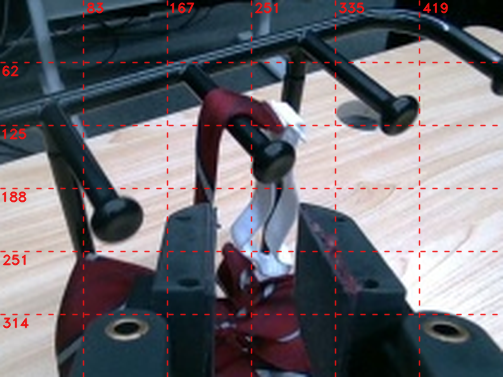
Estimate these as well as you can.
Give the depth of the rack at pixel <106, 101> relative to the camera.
6.0 inches

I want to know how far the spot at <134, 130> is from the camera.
18.0 inches

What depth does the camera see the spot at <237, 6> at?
87.3 inches

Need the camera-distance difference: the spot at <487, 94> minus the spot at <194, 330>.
17.6 inches

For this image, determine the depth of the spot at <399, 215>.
15.4 inches

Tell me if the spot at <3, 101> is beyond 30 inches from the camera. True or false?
true

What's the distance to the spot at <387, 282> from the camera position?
3.1 inches

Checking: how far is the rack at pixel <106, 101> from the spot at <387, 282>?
4.1 inches

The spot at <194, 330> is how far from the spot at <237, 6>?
89.8 inches

